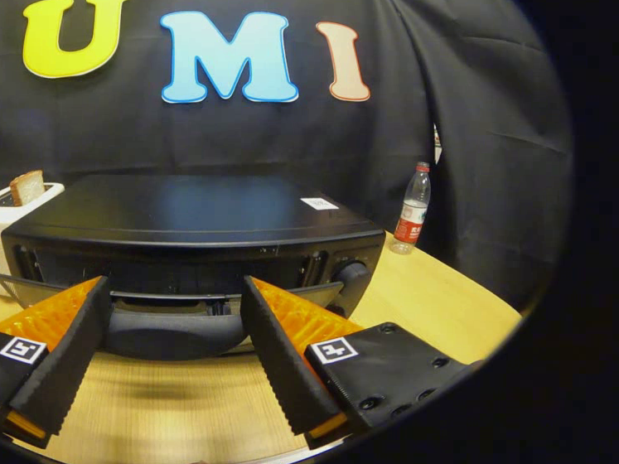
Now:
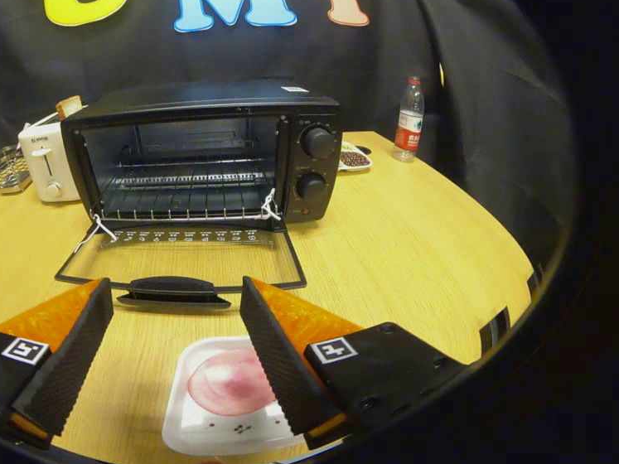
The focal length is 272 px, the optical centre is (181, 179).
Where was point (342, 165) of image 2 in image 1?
hidden
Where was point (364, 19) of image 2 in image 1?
[365, 93]
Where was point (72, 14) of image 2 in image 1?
[50, 63]
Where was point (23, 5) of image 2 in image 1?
[2, 41]
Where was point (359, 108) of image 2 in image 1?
[350, 192]
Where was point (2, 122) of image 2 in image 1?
out of view
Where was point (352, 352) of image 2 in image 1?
on the gripper
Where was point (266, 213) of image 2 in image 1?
hidden
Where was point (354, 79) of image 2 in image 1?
[348, 161]
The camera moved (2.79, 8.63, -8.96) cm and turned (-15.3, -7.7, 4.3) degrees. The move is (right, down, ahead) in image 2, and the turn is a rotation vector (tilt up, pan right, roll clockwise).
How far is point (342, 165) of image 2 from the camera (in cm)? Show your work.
In image 1: hidden, so can't triangulate
Depth by eye ≈ 45.6 cm
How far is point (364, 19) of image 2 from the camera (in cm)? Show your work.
In image 1: (365, 93)
Lens distortion: too large to triangulate
Depth by eye ≈ 56.3 cm
